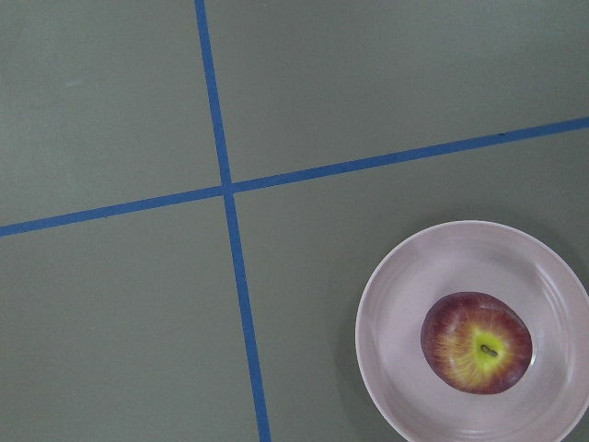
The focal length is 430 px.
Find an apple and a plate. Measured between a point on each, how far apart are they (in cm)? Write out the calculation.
Apple: at (475, 340), depth ≈ 31.7 cm
Plate: at (491, 258), depth ≈ 38.3 cm
Difference across the image ≈ 7.0 cm
Depth difference = 38.3 - 31.7 = 6.6 cm
Total distance = √(difference across the image² + depth difference²) = √(7.0² + 6.6²) = 9.6 cm
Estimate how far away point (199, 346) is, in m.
0.40
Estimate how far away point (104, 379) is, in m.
0.40
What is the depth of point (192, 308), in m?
0.40
